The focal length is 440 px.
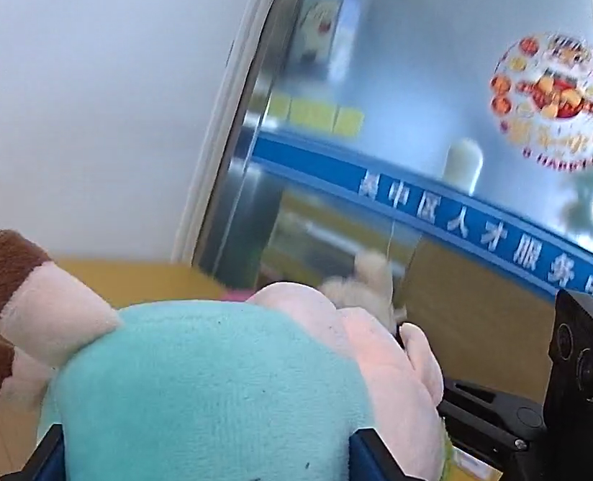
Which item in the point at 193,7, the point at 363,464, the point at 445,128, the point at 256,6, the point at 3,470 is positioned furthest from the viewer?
the point at 256,6

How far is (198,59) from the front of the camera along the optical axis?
1.073 meters

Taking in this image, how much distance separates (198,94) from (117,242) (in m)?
0.448

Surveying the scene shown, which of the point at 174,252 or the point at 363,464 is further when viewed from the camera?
the point at 174,252

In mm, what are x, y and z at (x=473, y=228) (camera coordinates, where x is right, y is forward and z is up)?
(355, 838, 33)

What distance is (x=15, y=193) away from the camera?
33.42 inches

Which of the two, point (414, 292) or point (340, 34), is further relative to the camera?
point (340, 34)

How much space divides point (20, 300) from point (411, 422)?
123mm

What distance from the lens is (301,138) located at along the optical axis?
1.140 metres

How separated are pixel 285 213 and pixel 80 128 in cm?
55.6

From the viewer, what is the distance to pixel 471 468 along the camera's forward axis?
0.673 meters

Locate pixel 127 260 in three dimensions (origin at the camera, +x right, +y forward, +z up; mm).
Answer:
(-454, 1134, -48)

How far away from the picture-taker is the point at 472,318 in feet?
2.703

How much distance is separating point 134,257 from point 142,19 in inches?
25.00

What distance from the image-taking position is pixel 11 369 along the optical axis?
10.3 centimetres

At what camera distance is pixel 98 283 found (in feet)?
2.921

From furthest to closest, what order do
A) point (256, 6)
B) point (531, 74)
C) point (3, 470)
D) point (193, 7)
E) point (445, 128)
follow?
point (256, 6), point (193, 7), point (445, 128), point (531, 74), point (3, 470)

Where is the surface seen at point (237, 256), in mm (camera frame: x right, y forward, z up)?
(-171, 1273, -46)

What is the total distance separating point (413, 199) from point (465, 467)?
54.2cm

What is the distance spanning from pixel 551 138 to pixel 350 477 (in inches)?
33.14

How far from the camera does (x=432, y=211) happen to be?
89.9 centimetres

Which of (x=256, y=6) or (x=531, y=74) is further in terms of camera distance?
(x=256, y=6)

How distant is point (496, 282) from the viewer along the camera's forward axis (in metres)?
0.796
